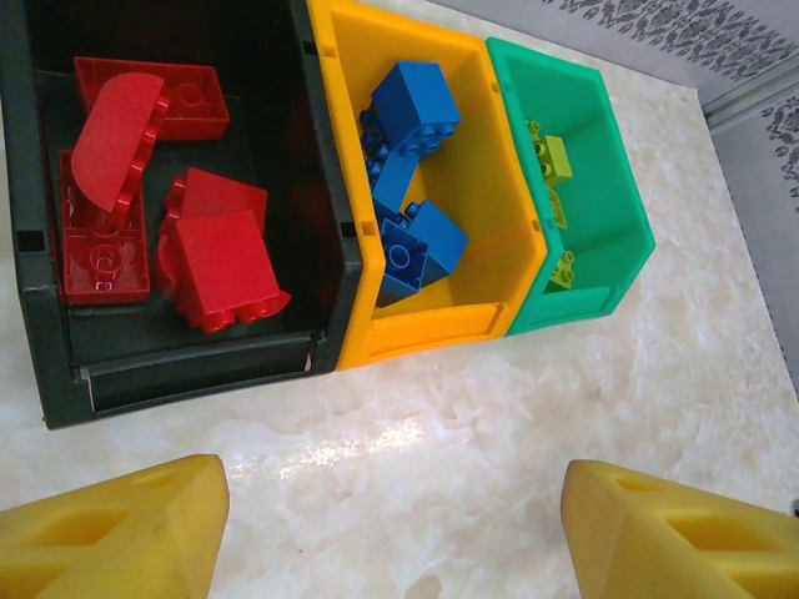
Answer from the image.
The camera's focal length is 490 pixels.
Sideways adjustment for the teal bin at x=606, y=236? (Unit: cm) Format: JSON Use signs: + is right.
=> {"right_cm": 15.8}
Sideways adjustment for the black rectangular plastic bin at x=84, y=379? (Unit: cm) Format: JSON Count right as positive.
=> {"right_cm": -11.1}
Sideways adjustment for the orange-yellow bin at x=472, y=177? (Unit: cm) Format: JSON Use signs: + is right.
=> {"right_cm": 4.8}
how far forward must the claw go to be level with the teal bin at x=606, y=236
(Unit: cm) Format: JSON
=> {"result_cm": 28.4}
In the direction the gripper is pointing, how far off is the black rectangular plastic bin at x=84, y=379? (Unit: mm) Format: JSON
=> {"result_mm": 74}
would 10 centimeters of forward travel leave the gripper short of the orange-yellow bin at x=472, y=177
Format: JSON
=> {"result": true}
